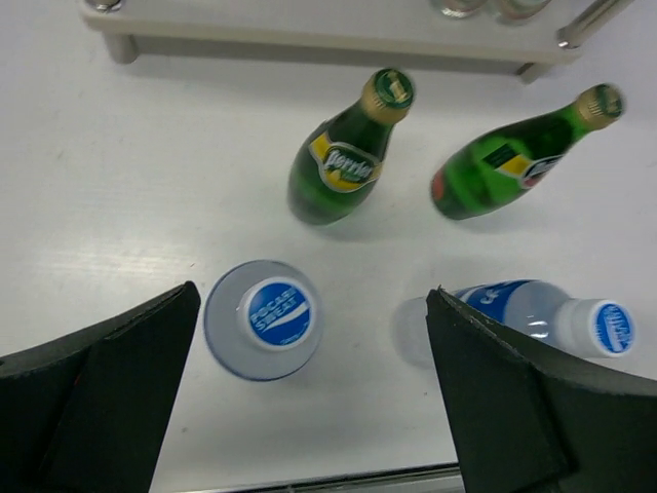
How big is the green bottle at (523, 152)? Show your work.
True span ≈ 18.1 cm
Opposite edges: (435, 203), (621, 97)
Span in pixels = √((621 - 435)² + (203 - 97)²) = 214 px
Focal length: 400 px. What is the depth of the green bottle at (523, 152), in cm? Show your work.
Distance = focal length × true span / span in pixels = 400 × 18.1 / 214 = 33.8 cm
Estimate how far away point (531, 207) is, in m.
0.459
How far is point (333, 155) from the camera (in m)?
0.272
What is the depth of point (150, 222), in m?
0.349
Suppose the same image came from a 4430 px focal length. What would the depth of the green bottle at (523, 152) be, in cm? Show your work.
Distance = focal length × true span / span in pixels = 4430 × 18.1 / 214 = 374.7 cm
